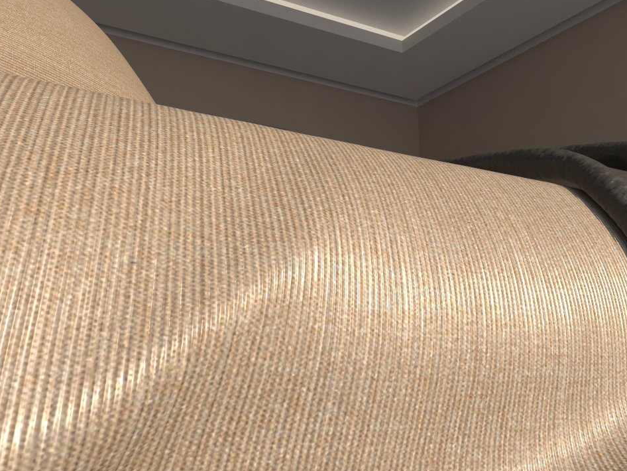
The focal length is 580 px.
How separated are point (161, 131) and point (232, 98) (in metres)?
3.86

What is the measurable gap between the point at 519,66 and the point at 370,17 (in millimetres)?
1049

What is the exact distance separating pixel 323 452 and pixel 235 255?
0.29 ft

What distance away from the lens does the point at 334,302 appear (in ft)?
0.82

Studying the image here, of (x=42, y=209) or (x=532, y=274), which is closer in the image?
(x=42, y=209)

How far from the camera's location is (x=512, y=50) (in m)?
3.87

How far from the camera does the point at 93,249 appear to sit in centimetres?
22

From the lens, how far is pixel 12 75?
287 millimetres

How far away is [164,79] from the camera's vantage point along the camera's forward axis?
12.6ft

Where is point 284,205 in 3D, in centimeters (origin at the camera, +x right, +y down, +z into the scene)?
(-1, -1, 27)

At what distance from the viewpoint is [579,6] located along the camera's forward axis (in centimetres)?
329

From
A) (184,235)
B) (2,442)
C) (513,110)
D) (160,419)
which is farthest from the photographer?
(513,110)

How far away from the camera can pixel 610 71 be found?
3.23 m

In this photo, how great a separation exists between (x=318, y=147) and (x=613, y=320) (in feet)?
0.67

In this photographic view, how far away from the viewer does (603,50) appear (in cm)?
328

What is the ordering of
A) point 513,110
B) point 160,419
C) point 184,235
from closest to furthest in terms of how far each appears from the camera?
point 160,419 < point 184,235 < point 513,110

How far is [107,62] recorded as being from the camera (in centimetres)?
71

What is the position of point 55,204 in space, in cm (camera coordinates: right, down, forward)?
(-9, -1, 22)

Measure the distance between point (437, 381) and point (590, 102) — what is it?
3535mm

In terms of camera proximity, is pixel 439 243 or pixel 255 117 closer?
pixel 439 243

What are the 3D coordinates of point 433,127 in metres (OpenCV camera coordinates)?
(0.93, -0.83, 4.44)

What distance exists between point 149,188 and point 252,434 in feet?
0.35

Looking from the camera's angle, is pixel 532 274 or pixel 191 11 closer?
pixel 532 274
